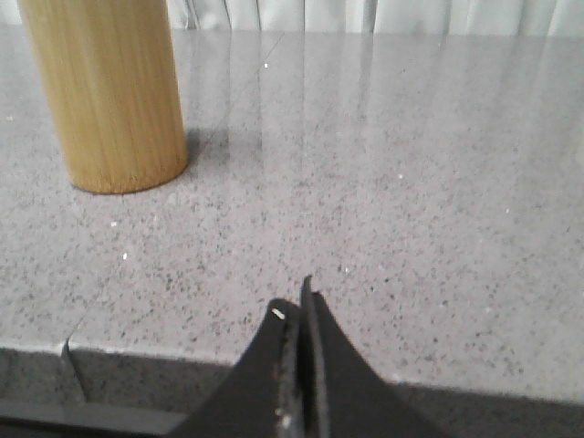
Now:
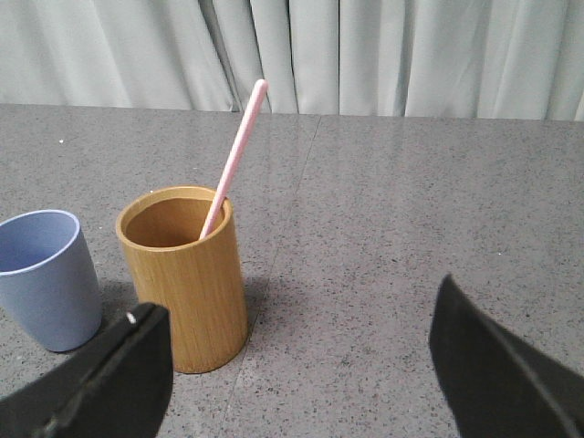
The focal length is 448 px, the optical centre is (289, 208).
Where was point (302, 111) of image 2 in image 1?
[265, 28]
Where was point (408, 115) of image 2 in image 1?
[377, 31]
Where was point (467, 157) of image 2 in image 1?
[440, 55]
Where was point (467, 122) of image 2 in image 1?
[437, 36]
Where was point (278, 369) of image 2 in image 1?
[222, 190]
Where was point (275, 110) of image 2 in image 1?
[235, 27]
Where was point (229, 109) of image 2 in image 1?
[185, 26]
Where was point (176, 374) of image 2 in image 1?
[90, 194]
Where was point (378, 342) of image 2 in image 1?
[343, 170]
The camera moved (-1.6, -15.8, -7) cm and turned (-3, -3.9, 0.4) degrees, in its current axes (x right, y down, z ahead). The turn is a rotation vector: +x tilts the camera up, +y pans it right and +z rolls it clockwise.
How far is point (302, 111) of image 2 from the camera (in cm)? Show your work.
Same point in image 1: (265, 28)
Lens distortion: small
With the camera's turn undone = (265, 28) rotated by (3, 3.9, -0.4) degrees = (294, 0)
Shift in y = 0 - 111 = -111 px
Pixels from centre = 0 - 208 = -208 px
Depth = (focal length × move down - pixels from centre × move ahead) / shift = (448 × (-15.8) - (-208) × (-7)) / (-111) = (-7078.4 - 1456) / (-111) = -8534.4 / (-111) = 76.9 cm
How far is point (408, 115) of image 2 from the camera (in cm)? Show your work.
Same point in image 1: (377, 31)
Lens distortion: small
With the camera's turn undone = (377, 31) rotated by (3, 3.9, -0.4) degrees = (410, -1)
Shift in y = -1 - 115 = -116 px
Pixels from centre = -1 - 208 = -209 px
Depth = (focal length × move down - pixels from centre × move ahead) / shift = (448 × (-15.8) - (-209) × (-7)) / (-116) = (-7078.4 - 1463) / (-116) = -8541.4 / (-116) = 73.6 cm
